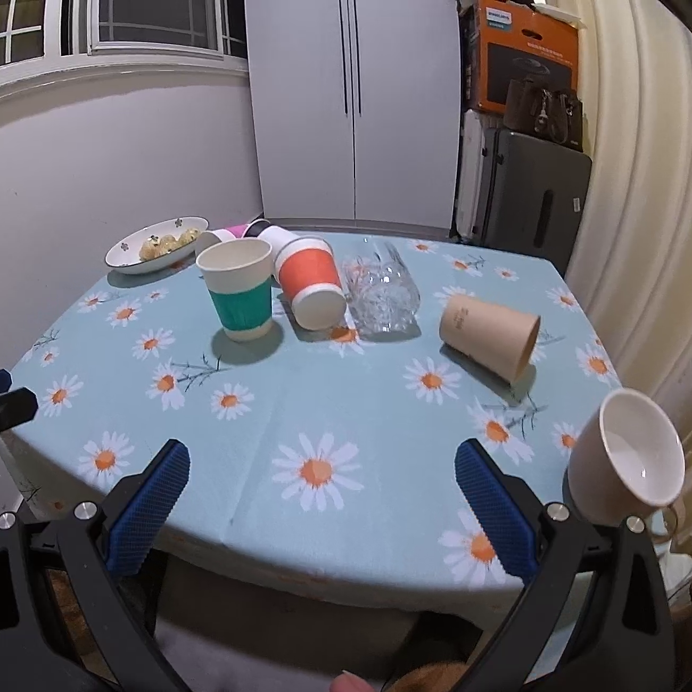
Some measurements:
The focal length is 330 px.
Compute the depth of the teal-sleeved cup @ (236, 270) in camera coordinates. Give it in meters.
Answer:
0.278 m
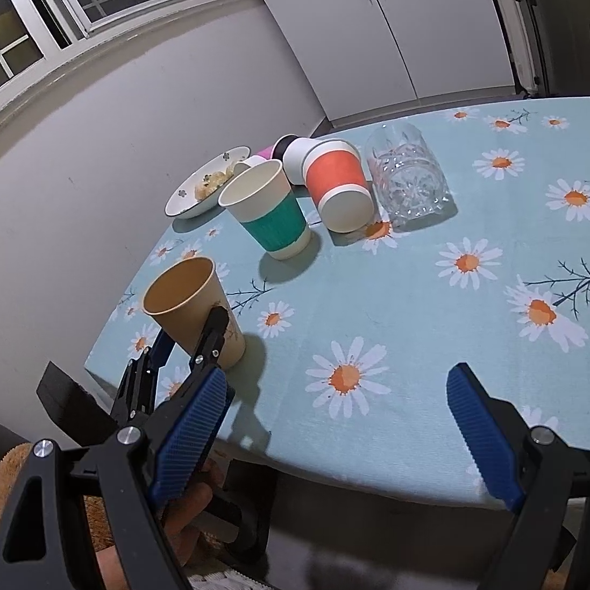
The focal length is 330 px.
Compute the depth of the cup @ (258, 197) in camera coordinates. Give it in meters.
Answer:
0.298 m
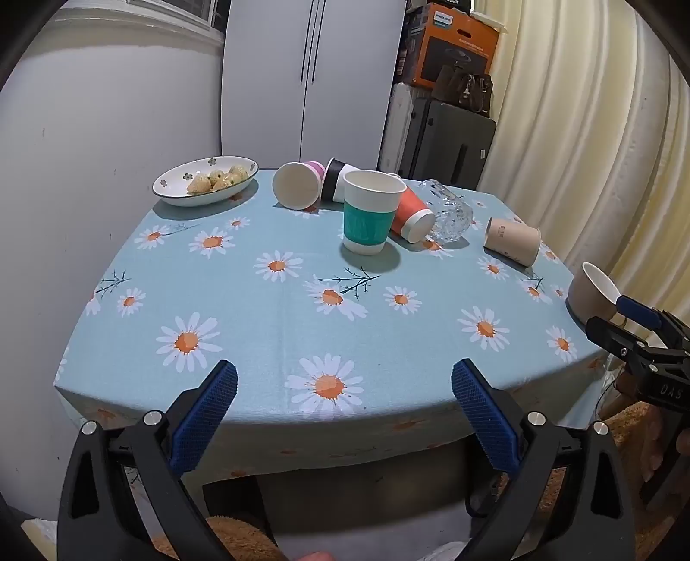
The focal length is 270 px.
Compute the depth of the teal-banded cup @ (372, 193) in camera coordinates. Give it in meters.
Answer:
0.272 m
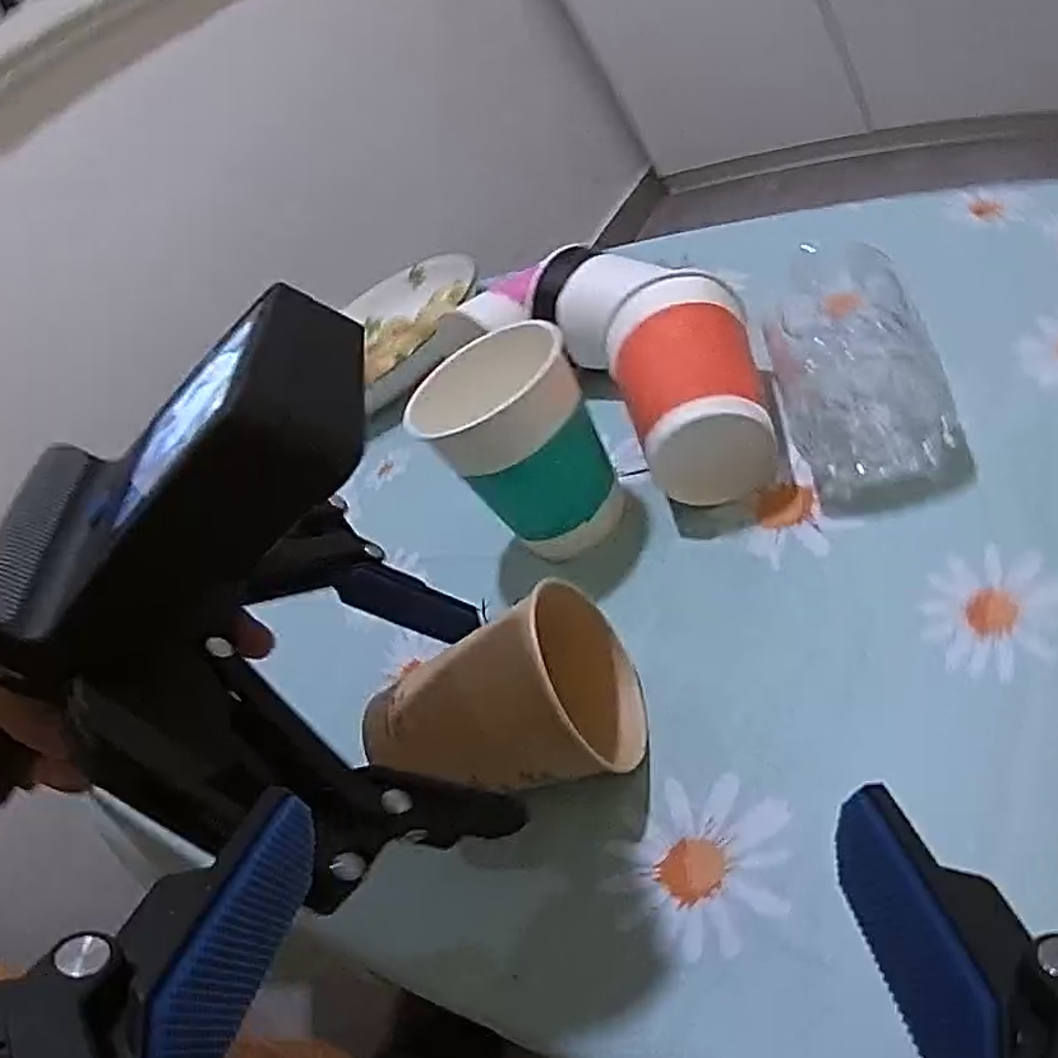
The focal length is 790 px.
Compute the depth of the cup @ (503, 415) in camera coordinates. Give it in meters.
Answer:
0.301 m
